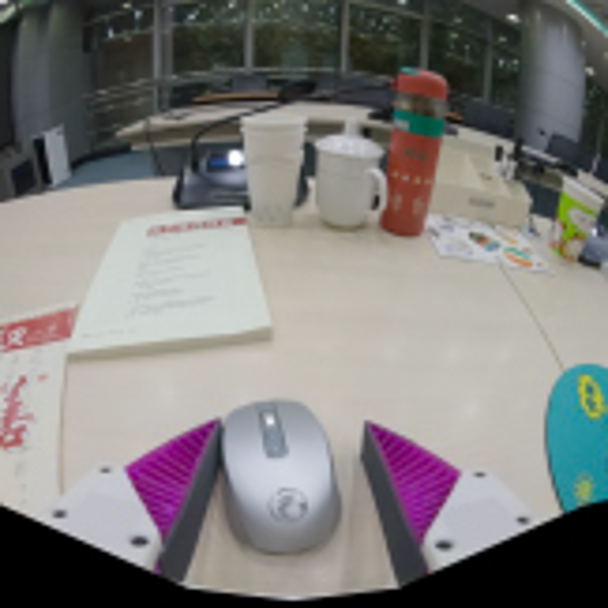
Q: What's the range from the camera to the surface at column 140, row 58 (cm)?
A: 334.0 centimeters
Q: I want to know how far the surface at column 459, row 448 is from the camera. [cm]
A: 19.3 centimeters
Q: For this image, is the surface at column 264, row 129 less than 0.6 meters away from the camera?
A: yes
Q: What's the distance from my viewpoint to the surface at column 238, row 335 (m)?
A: 0.257 meters
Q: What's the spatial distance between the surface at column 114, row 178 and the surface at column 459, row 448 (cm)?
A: 383.8 centimeters
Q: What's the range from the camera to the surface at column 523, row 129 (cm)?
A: 298.5 centimeters
